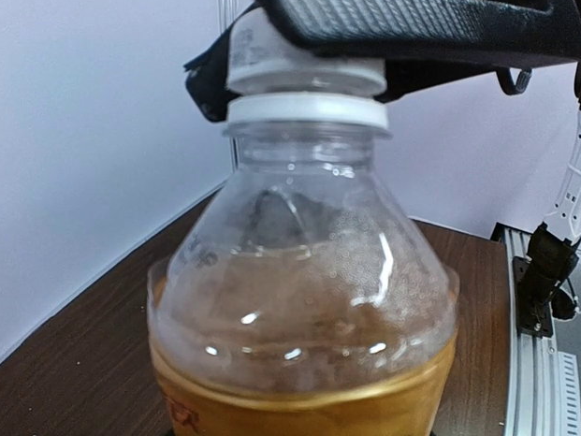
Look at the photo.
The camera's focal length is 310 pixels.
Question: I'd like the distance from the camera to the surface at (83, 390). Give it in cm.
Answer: 32.8 centimetres

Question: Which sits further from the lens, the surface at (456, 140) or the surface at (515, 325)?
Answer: The surface at (456, 140)

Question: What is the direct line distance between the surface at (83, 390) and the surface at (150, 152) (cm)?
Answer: 47.5 centimetres

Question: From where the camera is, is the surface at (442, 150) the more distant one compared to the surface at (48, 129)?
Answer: Yes

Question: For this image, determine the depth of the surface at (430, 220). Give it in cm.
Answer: 71.2 centimetres

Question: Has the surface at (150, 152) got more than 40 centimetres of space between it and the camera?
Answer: Yes

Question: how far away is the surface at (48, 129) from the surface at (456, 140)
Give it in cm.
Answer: 77.8 centimetres

